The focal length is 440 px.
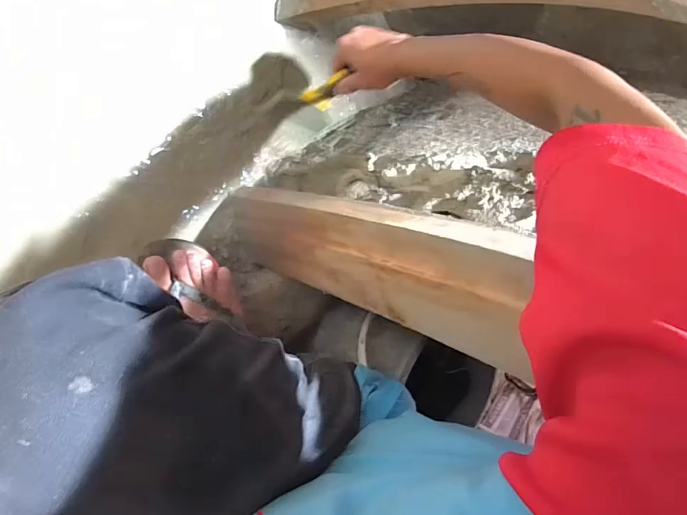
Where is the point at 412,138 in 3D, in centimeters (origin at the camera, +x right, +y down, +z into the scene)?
(8.8, -14.7, 52.6)

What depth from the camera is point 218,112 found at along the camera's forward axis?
1.894 ft

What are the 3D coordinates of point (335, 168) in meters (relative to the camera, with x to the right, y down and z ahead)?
(-0.007, -0.113, 0.553)

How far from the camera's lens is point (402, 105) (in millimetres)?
671

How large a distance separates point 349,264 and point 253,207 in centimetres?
18.2

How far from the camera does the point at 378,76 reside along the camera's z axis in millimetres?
477

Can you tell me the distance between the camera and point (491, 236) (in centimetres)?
32.1

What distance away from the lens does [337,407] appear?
1.106 ft

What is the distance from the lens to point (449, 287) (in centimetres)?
35.7

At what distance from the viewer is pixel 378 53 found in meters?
0.46

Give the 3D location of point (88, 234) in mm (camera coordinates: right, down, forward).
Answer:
(-317, -39, 491)

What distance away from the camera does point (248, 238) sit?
2.008ft

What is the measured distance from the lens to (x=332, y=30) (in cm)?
66.0

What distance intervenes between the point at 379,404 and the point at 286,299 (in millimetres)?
249
